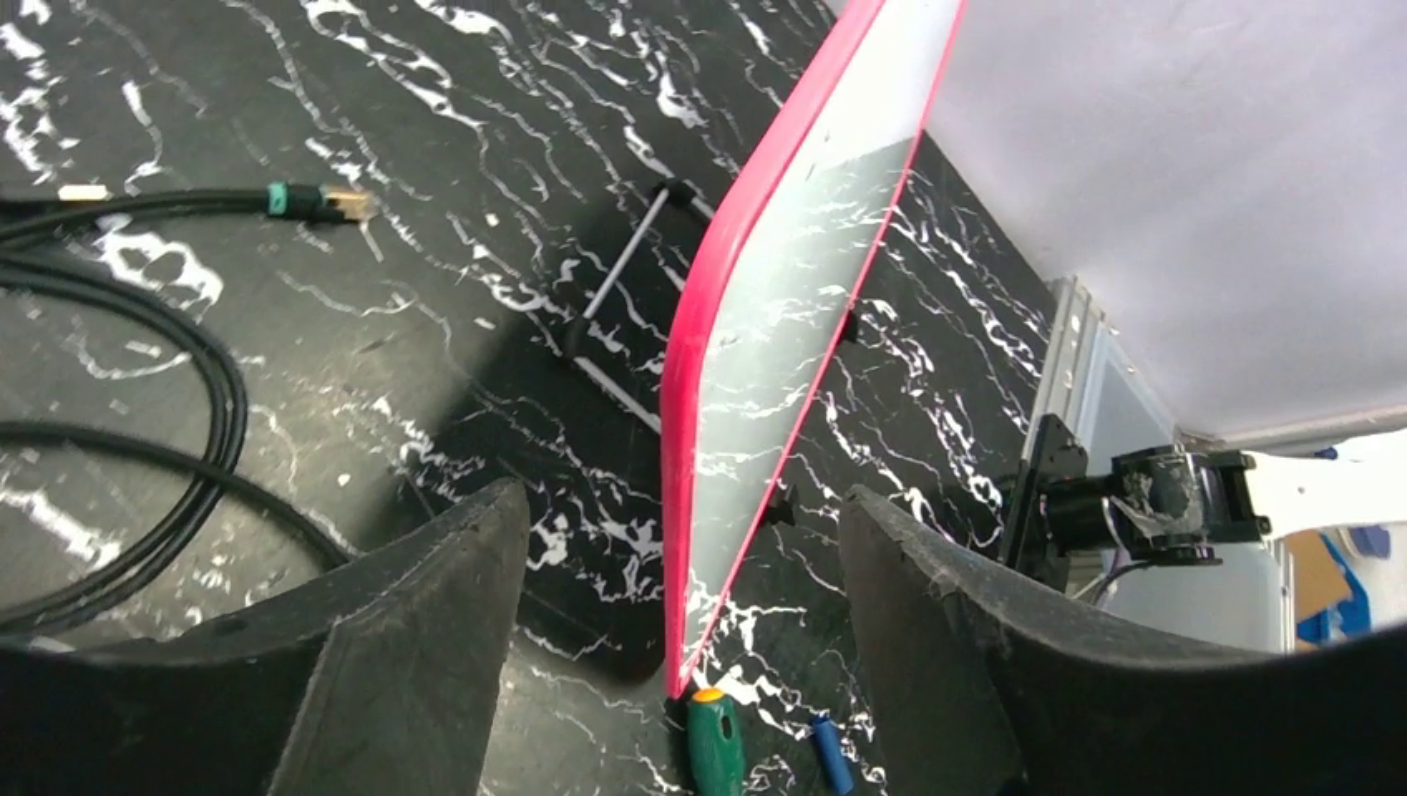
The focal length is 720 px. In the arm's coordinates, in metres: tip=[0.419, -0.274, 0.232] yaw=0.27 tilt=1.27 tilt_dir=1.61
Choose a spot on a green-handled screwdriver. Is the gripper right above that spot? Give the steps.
Green-handled screwdriver: pixel (715, 738)
Where the gripper would land: (402, 570)
Offset right in the image ≈ 0.152 m
Offset up in the image ≈ -0.075 m
Image right, in the arm's axes = (cos(yaw), sin(yaw)) = (cos(0.27), sin(0.27)) = (0.964, 0.267)
Image up, in the arm's axes = (-sin(yaw), cos(yaw)) = (-0.267, 0.964)
Move = offset right × image right + offset up × image up = 0.152 × (0.964, 0.267) + (-0.075) × (-0.267, 0.964) = (0.167, -0.032) m
Goal = tip + move = (0.419, -0.274) + (0.167, -0.032) = (0.586, -0.306) m
Distance to move = √(0.167² + (-0.032)²) = 0.170 m
Lined up (within 0.02 m)? 0.170 ≥ 0.02, so no
